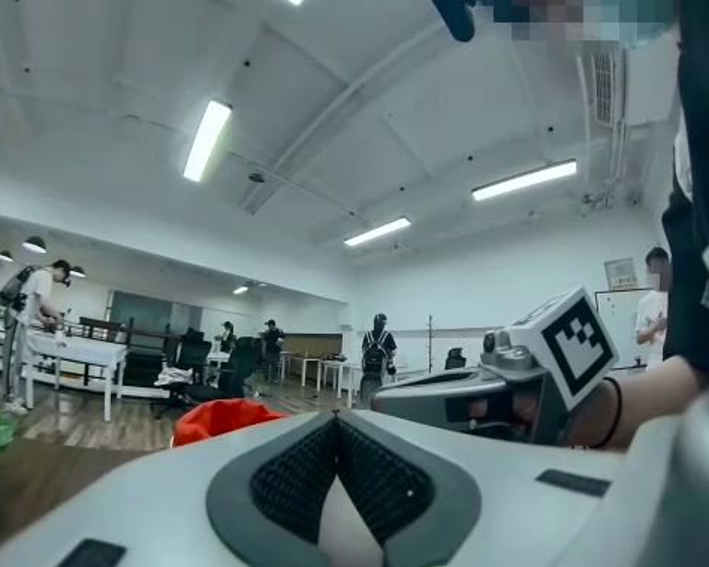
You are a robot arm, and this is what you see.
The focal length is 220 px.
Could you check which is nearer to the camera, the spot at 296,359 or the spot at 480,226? the spot at 480,226
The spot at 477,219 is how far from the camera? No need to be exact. 3.4 metres
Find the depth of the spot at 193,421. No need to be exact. 0.2 metres
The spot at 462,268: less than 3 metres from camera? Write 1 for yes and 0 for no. 0
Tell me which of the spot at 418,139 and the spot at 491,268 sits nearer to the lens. the spot at 418,139
